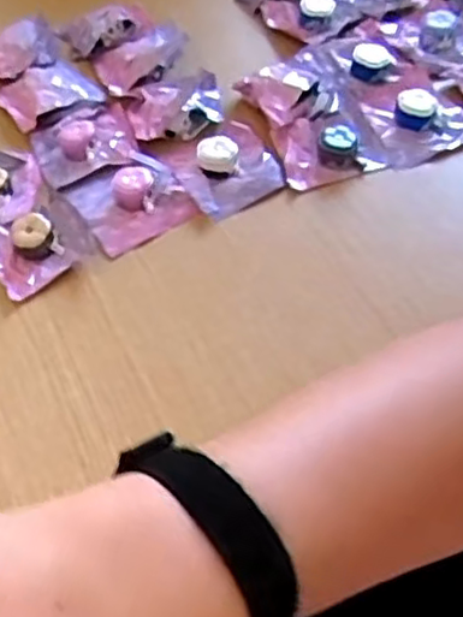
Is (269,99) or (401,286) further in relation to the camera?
(269,99)

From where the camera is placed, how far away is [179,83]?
729mm

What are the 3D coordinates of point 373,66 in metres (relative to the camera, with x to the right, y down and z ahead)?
(0.129, -0.220, 0.726)

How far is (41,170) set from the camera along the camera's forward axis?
697mm

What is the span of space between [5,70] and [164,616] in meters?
0.65

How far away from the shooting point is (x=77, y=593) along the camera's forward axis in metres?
0.23

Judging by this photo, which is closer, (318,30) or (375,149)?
(375,149)

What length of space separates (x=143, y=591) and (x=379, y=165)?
1.643 ft

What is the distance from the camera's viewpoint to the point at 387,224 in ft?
2.09

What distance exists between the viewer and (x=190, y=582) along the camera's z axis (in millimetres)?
238

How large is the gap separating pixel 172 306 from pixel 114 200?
116 millimetres

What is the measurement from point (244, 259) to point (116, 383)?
0.14 metres

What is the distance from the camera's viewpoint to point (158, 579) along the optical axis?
23.5 centimetres

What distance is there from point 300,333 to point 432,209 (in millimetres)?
157

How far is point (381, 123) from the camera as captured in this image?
690 millimetres

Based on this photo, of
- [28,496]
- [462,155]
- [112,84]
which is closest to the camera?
[28,496]

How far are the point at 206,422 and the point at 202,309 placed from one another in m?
0.09

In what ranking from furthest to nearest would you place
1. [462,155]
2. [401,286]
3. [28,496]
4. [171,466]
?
[462,155] → [401,286] → [28,496] → [171,466]

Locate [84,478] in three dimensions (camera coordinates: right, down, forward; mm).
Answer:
(-97, 111, 533)

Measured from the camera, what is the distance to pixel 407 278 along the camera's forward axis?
0.61 m

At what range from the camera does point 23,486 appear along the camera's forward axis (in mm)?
528

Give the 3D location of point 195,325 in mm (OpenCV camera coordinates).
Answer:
(-27, 12, 590)
